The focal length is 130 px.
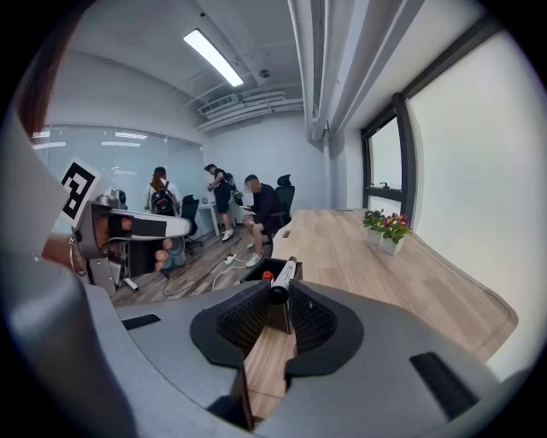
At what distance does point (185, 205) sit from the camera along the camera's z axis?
228.5 centimetres

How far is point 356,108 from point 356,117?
18.0cm

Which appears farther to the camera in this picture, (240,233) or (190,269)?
(240,233)

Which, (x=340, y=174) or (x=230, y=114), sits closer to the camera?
(x=340, y=174)

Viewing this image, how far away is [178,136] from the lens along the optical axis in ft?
6.86

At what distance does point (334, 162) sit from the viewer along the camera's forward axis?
2.23 meters

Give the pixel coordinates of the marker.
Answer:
(279,278)

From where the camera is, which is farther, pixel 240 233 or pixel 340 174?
pixel 240 233

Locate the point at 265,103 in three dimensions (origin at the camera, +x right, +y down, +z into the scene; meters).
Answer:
(-0.287, -2.293, 2.061)

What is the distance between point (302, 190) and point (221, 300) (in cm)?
287.6

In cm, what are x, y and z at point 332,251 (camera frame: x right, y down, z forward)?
(20.8, 13.5, 48.4)

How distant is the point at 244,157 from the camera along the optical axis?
9.511ft

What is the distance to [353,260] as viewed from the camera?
406 millimetres

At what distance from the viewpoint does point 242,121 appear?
2.68 m

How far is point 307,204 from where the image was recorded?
2.87 m

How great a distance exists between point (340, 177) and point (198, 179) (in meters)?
3.18

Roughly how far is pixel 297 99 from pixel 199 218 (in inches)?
134.48

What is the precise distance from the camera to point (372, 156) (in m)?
1.40
